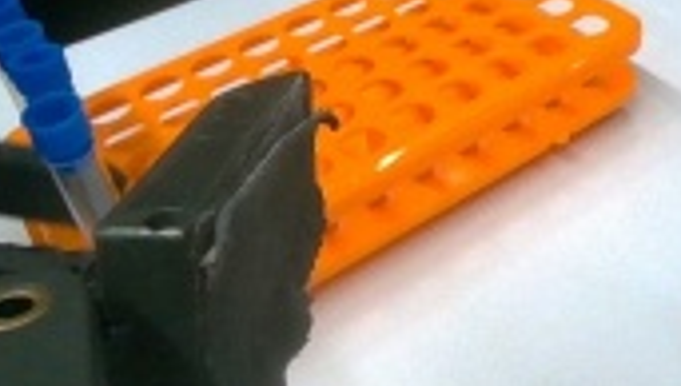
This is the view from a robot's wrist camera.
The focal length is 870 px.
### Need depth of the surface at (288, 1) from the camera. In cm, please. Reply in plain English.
The picture puts the surface at (288, 1) at a depth of 50.8cm.

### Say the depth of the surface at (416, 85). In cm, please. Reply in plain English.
In camera coordinates, the surface at (416, 85) has a depth of 34.1cm.

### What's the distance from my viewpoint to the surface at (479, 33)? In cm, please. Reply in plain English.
The camera sees the surface at (479, 33) at a depth of 35.9cm.

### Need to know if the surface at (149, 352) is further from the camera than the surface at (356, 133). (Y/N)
N

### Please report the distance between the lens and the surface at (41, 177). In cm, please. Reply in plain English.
The surface at (41, 177) lies at roughly 27.9cm from the camera.

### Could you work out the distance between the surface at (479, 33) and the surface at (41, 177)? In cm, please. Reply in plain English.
The distance from the surface at (479, 33) to the surface at (41, 177) is 17.8cm.

